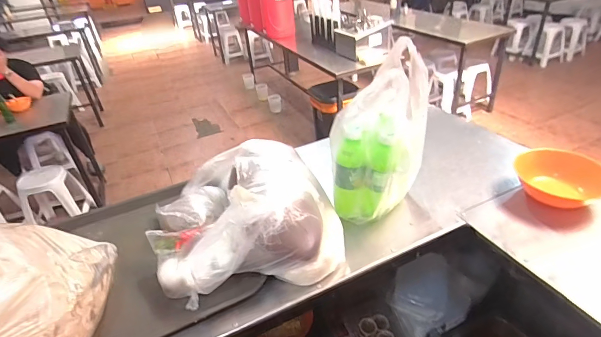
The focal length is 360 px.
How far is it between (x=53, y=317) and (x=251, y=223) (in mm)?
251

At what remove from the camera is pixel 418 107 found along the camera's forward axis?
2.085 ft

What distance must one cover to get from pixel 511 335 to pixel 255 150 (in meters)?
0.831

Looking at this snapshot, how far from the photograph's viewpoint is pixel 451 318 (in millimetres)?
881

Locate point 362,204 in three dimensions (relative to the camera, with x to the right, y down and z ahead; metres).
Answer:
(0.114, 0.066, 0.660)

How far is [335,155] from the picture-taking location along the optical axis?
2.112 feet

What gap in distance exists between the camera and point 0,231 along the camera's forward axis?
46.0 centimetres

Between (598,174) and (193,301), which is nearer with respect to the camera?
(193,301)

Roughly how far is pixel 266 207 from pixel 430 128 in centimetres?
60.0

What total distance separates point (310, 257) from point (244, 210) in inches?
4.72

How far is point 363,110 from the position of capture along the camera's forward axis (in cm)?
60.6

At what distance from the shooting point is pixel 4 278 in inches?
15.70

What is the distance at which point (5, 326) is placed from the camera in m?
0.392

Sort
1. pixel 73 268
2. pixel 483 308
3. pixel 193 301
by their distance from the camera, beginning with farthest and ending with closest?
pixel 483 308 → pixel 193 301 → pixel 73 268

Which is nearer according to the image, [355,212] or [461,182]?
[355,212]

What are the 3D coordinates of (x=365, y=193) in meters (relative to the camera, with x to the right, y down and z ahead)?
(0.119, 0.046, 0.650)

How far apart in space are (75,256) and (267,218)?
0.273 meters

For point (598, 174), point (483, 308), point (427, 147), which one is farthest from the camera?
point (483, 308)

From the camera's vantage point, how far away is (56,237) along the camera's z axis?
1.692ft

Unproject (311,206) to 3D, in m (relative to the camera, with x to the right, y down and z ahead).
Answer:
(0.017, 0.057, 0.542)

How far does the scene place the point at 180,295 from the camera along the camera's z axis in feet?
1.807

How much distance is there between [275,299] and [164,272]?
17.6cm

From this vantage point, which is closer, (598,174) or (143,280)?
(143,280)
